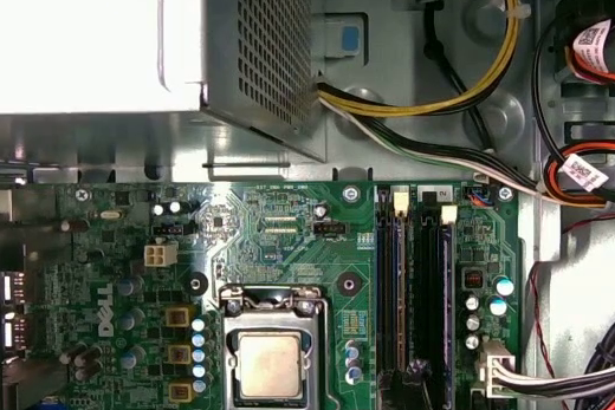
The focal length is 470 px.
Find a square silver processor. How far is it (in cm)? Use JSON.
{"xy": [270, 357], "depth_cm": 22.1}
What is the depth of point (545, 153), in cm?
22.4
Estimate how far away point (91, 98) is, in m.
0.08
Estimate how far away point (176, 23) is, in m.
0.08
